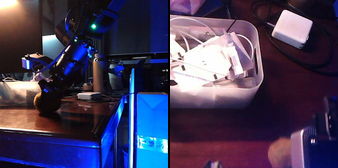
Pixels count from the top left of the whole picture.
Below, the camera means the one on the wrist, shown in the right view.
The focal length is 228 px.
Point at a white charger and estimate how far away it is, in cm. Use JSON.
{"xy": [292, 28], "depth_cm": 53.5}
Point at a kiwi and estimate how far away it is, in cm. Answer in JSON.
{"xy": [278, 153], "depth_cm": 37.1}
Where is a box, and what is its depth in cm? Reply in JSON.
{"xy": [196, 97], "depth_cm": 38.8}
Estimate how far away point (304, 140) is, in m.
0.255
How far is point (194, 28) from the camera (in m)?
0.446
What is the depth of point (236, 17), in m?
0.557
